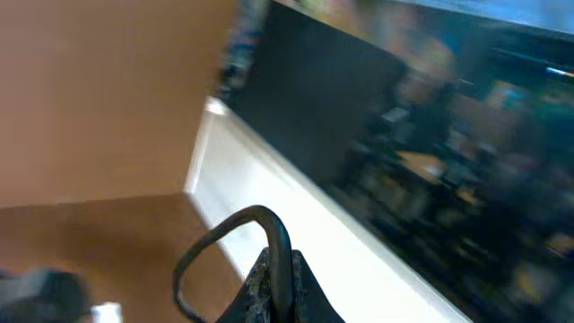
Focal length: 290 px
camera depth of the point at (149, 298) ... 29.1 inches
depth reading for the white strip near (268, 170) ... 31.5 inches
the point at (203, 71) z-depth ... 36.3 inches
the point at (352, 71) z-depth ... 44.2 inches
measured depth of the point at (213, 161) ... 40.4 inches
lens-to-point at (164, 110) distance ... 36.2 inches
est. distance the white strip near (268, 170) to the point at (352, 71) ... 22.8 inches
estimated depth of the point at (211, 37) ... 34.6 inches
